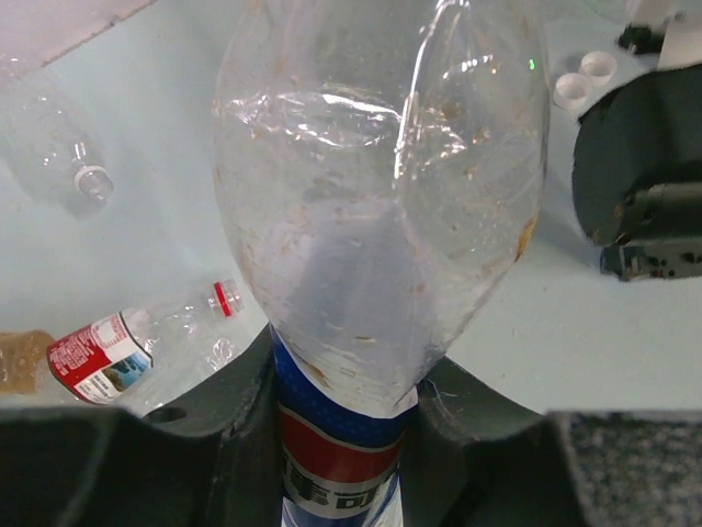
Q1. Let me know how far beyond the point at (x=278, y=449) the point at (x=654, y=105) sits along the viewing direction. (Unit: mm)
A1. about 78 mm

Q2. Let me know how far beyond the point at (x=109, y=491) the point at (x=467, y=391) sits along the viewing direction. (Unit: mm)
A2. about 48 mm

Q3. What is the true 3D distance from the point at (x=278, y=449) to the point at (x=143, y=159)? (Unit: mm)
A3. about 476 mm

